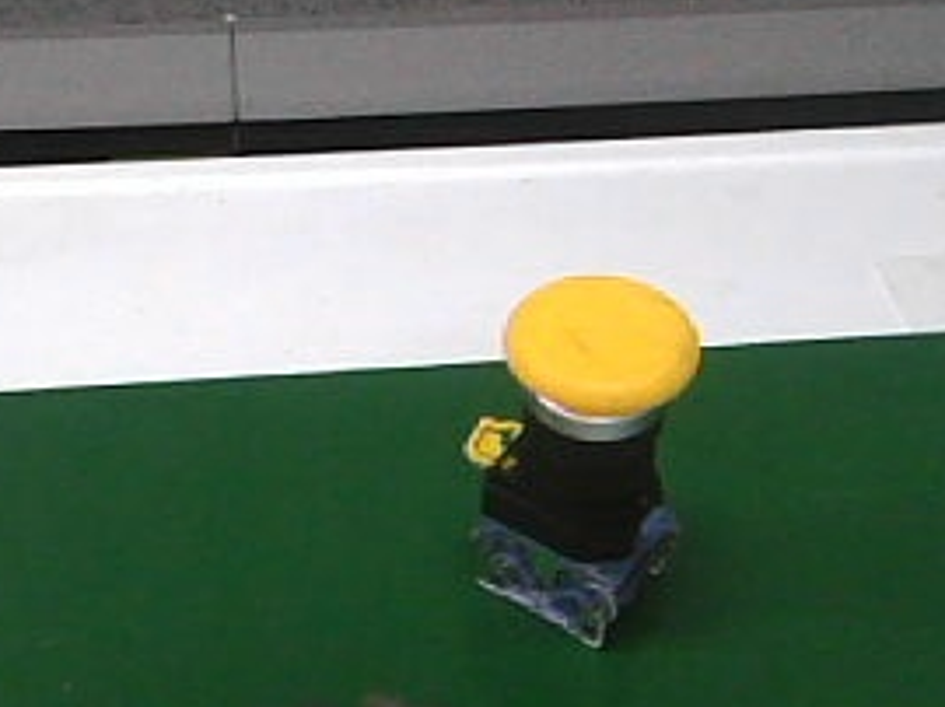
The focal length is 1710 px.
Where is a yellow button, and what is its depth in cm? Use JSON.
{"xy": [593, 341], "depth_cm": 33.1}
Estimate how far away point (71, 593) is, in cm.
38.1
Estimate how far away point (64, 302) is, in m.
0.56
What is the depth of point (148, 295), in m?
0.56
